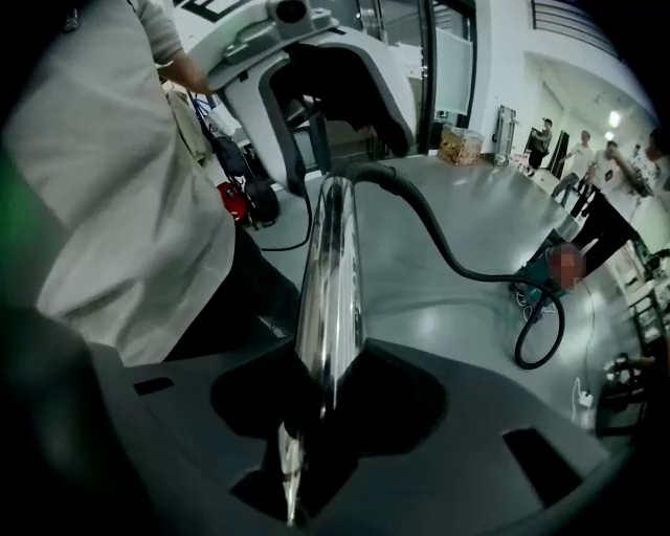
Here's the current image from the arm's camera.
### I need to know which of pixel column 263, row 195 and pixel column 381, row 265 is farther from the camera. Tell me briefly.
Looks like pixel column 263, row 195.

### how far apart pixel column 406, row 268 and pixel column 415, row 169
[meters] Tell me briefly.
approx 1.6 metres

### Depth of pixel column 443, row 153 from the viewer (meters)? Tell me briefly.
Close to 1.8 metres.

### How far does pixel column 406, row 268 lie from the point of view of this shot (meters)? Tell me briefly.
Roughly 1.0 metres from the viewpoint.

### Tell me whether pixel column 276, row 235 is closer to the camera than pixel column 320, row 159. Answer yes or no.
yes

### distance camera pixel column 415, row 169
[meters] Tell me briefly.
That's 1.7 metres.

